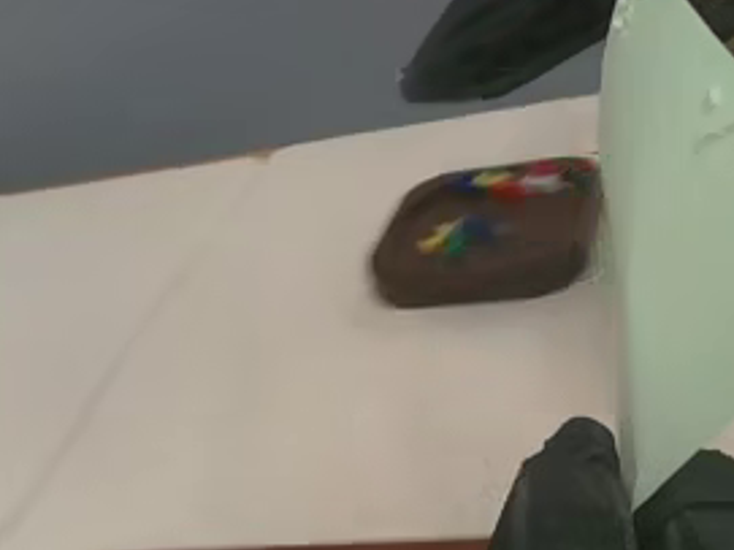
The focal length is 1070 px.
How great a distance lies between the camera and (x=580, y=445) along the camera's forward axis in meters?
0.09

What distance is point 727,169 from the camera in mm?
95

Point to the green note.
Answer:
(721, 237)

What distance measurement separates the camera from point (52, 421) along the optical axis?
1.439 feet

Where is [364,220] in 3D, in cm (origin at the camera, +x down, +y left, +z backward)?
(-2.4, 0.0, -50.1)

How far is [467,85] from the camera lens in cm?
29.0

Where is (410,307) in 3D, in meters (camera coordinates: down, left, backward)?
(0.013, -0.018, -0.419)

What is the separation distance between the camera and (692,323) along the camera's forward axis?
9.1cm

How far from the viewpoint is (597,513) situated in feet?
0.24

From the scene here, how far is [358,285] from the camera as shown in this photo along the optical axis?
17.69 inches

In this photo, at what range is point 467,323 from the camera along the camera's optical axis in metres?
0.40
